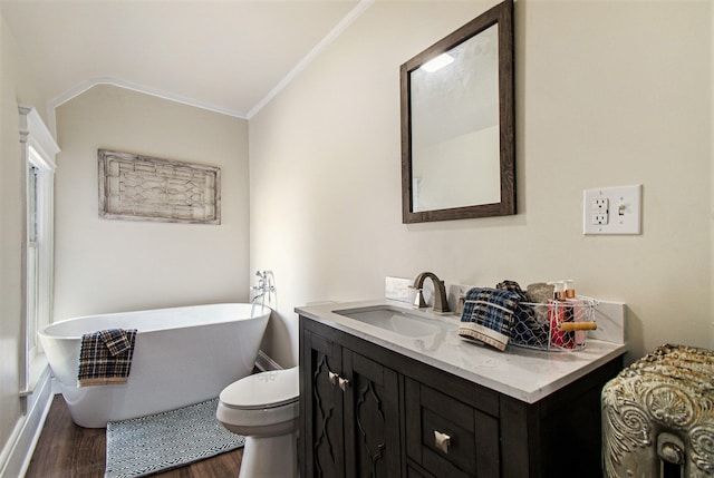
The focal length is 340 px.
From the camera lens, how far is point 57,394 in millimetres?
2648

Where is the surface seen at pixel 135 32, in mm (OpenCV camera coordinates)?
(-1427, -1330, 2180)

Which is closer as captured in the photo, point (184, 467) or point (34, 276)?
point (184, 467)

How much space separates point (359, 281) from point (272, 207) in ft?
4.83

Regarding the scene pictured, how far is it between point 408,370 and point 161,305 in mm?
3013

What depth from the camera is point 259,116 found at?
3.41m

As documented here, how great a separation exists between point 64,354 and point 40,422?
21.8 inches

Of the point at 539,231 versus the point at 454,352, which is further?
the point at 539,231

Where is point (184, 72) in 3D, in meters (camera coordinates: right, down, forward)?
(-1.40, -1.35, 2.74)

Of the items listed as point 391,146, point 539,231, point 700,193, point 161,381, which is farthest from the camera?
point 161,381

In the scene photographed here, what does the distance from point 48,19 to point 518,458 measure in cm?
276

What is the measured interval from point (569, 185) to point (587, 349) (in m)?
0.50

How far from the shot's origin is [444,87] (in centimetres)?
147

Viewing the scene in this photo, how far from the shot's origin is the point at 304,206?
8.45 ft

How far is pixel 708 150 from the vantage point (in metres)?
0.82

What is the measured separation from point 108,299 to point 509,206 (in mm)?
3253

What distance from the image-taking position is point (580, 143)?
1.05m

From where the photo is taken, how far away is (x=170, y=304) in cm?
322

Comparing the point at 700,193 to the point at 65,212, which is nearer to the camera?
the point at 700,193

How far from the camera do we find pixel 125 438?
2074mm

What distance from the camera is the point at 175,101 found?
10.7ft

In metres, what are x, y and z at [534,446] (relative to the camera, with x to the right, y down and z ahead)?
(0.35, 0.41, 0.66)

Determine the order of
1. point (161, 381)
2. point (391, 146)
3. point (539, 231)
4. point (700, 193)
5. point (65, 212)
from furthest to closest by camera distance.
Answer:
1. point (65, 212)
2. point (161, 381)
3. point (391, 146)
4. point (539, 231)
5. point (700, 193)
